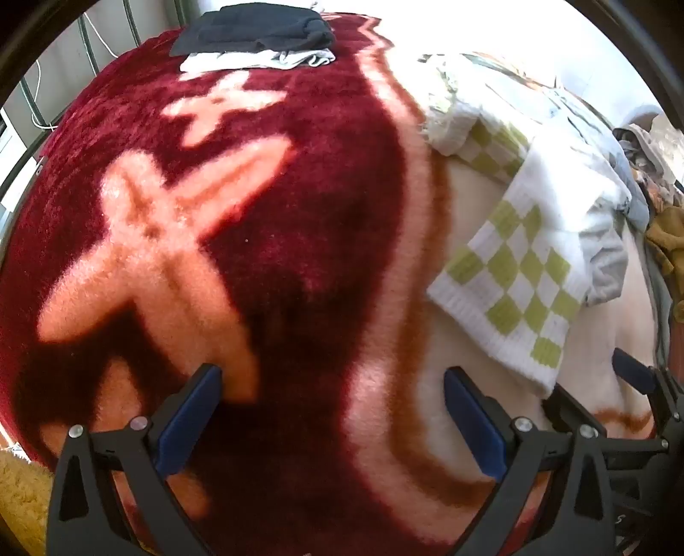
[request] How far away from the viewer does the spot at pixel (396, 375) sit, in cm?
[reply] 9.9 cm
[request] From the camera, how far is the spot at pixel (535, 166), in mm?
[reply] 89 mm
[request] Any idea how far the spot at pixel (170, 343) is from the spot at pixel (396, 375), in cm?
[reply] 9.6 cm
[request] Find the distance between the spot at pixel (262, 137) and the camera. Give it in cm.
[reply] 13.3 cm
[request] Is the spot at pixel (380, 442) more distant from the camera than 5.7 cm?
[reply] Yes
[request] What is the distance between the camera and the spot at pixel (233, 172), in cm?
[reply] 12.4 cm
